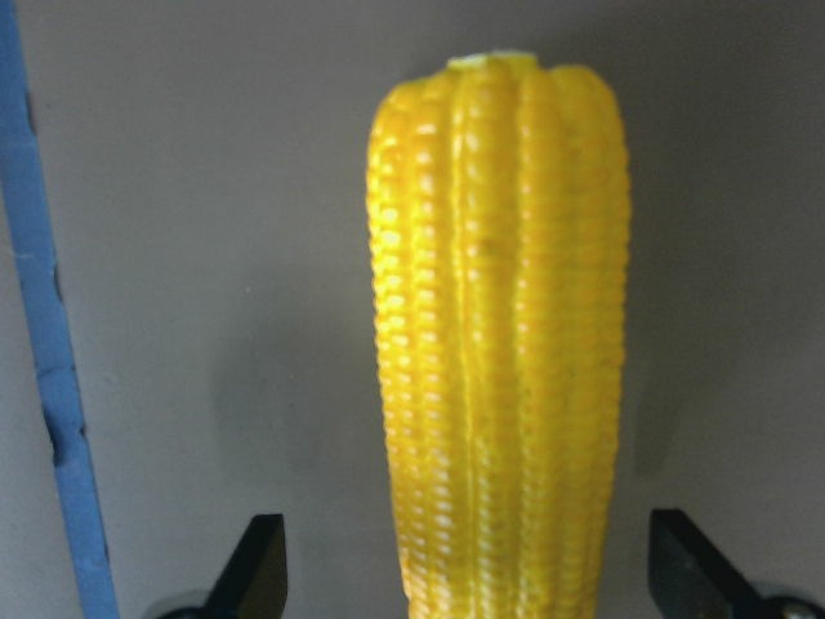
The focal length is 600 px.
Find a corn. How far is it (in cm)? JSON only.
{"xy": [496, 335], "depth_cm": 10.3}
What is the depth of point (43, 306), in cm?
14.6
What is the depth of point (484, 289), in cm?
10.0
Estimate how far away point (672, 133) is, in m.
0.14
